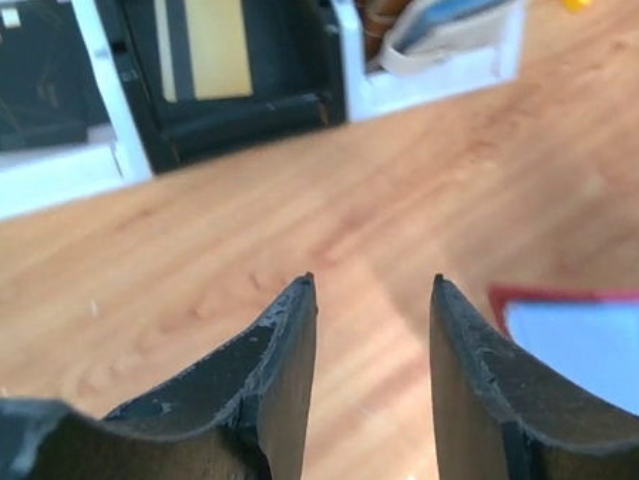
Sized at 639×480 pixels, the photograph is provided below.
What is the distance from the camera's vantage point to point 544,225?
41.8cm

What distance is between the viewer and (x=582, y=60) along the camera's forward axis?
0.442 metres

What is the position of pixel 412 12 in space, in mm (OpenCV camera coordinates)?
(50, -122, 322)

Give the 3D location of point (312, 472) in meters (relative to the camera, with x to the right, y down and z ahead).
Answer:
(-0.003, 0.140, 0.378)

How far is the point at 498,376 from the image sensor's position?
0.087m

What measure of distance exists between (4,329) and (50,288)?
1.28 inches

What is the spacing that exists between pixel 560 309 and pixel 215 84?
25.2 cm

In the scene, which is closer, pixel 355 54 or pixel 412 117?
pixel 355 54

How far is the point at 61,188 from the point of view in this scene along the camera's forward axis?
0.351 m

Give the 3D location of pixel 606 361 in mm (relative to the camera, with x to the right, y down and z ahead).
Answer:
(138, 58, 284)

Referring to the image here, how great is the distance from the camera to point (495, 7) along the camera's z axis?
0.326 m

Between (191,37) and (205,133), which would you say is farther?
(191,37)

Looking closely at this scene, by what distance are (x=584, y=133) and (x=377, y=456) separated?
0.269m

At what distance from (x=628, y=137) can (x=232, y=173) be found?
0.951ft

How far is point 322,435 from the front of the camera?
1.252ft

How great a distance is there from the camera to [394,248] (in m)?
0.404

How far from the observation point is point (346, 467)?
380 mm

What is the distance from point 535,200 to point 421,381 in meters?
0.149

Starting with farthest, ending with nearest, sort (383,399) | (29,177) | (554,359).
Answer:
(383,399) → (29,177) → (554,359)

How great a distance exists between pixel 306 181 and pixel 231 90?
0.076m

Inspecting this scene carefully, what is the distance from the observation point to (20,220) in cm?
38.1

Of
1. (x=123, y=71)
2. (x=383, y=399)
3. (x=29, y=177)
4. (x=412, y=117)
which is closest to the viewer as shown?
(x=123, y=71)

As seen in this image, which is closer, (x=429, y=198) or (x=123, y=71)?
(x=123, y=71)
